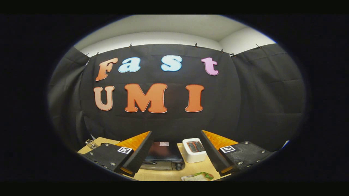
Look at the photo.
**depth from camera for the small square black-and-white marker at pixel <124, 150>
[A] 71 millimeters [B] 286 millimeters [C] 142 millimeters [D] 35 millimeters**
A

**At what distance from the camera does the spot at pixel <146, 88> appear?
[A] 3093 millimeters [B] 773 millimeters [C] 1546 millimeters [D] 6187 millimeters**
B

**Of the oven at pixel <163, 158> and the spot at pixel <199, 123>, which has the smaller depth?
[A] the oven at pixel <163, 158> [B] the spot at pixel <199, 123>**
A

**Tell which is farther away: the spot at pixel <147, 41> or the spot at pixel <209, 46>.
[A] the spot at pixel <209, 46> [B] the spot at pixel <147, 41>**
A

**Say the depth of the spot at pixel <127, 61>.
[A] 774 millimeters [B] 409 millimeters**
A

